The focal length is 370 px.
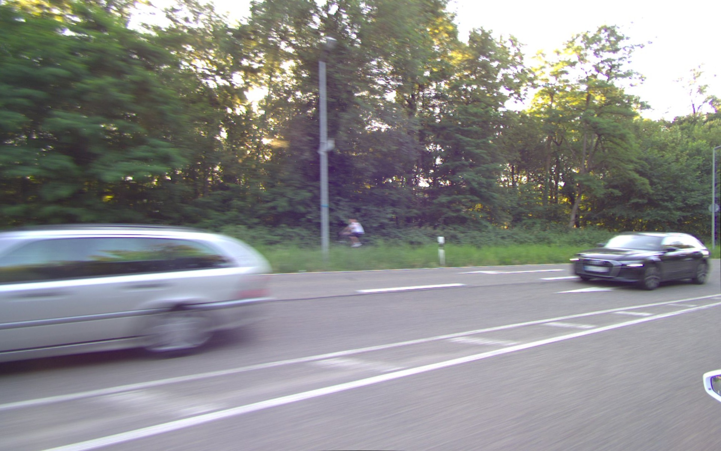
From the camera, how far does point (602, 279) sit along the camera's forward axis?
1034 cm

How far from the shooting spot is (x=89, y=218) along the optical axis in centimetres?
1425

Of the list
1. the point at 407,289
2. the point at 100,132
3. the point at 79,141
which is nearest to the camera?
the point at 407,289

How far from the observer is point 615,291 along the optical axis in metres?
8.51

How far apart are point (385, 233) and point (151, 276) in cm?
1733

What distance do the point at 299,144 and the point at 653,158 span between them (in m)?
30.4

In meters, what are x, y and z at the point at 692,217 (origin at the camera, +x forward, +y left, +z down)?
(33.61, -29.96, -0.90)

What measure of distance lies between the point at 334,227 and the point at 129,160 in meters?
9.31

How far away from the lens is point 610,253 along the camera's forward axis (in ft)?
33.3

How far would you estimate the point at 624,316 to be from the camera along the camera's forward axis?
6220 millimetres

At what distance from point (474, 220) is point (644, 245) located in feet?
51.6

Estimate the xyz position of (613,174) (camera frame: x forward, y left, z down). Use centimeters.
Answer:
(3304, -2234, -456)

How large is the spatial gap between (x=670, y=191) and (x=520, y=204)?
41.7ft

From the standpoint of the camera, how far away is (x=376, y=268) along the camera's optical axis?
1162 centimetres

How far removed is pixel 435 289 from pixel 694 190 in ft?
112

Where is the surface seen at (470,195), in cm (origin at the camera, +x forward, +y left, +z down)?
(2486, -721, -213)

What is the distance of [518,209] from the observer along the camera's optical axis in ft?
119

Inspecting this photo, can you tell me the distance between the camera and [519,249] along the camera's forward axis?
16436 mm

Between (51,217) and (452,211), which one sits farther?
(452,211)

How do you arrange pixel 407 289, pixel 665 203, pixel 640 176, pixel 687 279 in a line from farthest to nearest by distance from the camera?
1. pixel 665 203
2. pixel 640 176
3. pixel 687 279
4. pixel 407 289

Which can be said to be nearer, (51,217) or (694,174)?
(51,217)

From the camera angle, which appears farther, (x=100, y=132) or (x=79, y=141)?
(x=79, y=141)

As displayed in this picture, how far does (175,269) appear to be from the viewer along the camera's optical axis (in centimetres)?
412
